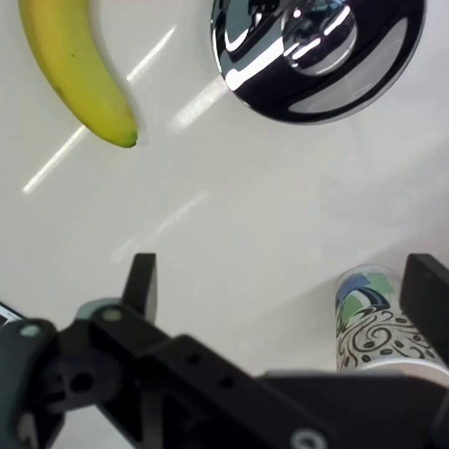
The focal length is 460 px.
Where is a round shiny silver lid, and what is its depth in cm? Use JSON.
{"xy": [314, 55], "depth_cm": 30.3}
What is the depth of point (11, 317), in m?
0.506
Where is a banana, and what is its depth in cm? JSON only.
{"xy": [62, 25], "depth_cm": 28.4}
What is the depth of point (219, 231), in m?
0.403
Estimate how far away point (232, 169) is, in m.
0.364
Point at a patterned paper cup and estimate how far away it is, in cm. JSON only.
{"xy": [380, 342], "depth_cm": 32.9}
